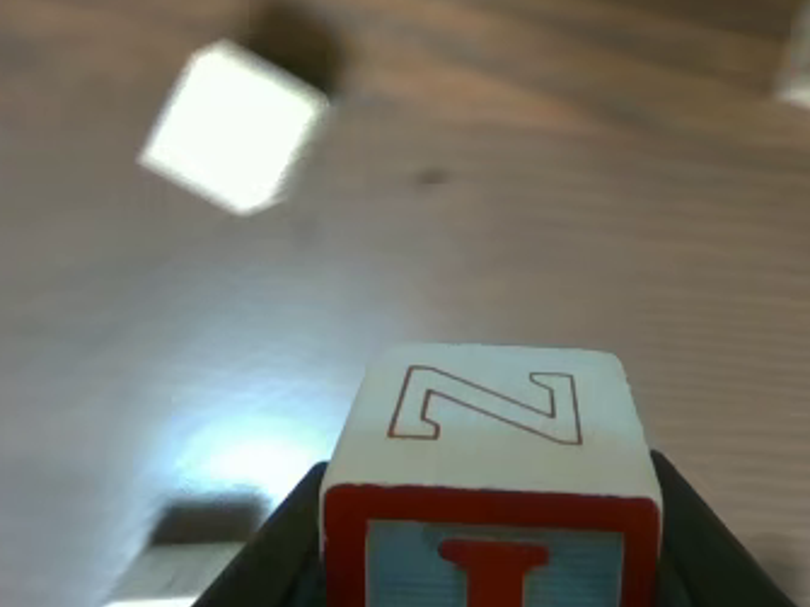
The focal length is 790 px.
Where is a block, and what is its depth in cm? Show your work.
Pixel: (489, 487)
Endpoints: (322, 505), (661, 505)
Size in the image = 661 − 322 = 339 px
Real size ≈ 3.0 cm
Depth = focal length × real size ÷ size in the image = 790 × 3.0 ÷ 339 = 7.0 cm
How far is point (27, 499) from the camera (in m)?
0.22
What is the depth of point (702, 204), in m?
0.23
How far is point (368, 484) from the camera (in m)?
0.07
